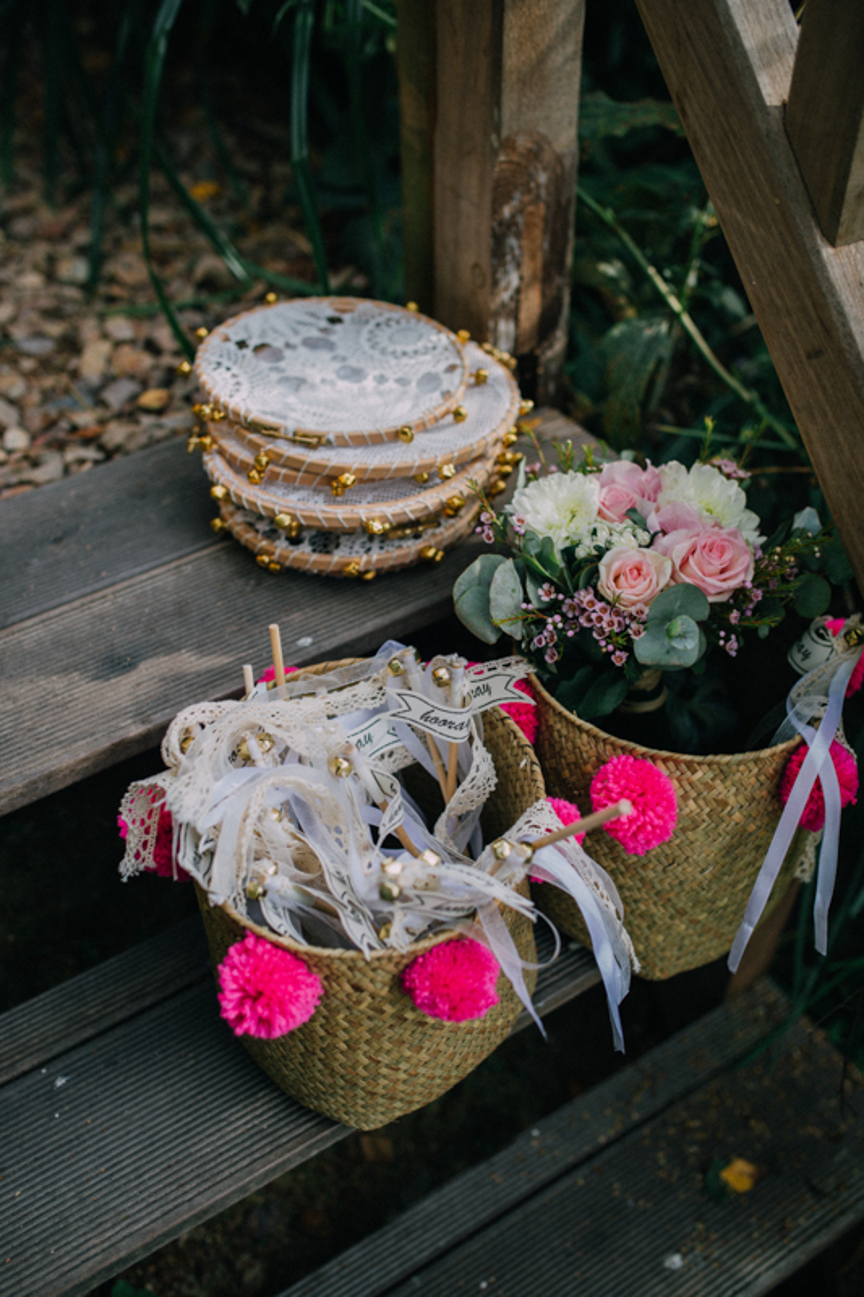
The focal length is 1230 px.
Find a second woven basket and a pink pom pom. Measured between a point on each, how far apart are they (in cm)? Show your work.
Second woven basket: at (697, 851), depth: about 81.6 cm
Pink pom pom: at (266, 989), depth: about 69.2 cm
Gap in the image plane: about 27.5 cm
Depth gap = 81.6 - 69.2 = 12.4 cm
Distance = sqrt(gap in the image plane^2 + depth gap^2) = sqrt(27.5^2 + 12.4^2) = 30.2 cm
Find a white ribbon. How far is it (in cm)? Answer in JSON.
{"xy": [796, 808], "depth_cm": 79.2}
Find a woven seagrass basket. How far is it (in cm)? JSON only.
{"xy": [372, 999], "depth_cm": 71.9}
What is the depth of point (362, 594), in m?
0.994
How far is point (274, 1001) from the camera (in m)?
0.690
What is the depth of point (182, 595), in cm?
98.5
